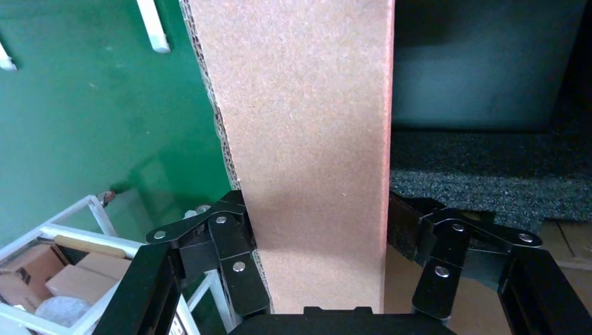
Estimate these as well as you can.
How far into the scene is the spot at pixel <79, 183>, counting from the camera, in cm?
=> 240.5
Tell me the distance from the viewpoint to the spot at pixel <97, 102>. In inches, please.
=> 71.3
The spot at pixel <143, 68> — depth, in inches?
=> 60.8
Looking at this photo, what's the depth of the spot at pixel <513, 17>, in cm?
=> 27.7
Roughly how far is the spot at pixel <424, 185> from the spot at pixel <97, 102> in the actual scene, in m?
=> 2.058
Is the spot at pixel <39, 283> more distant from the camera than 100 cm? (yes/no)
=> yes
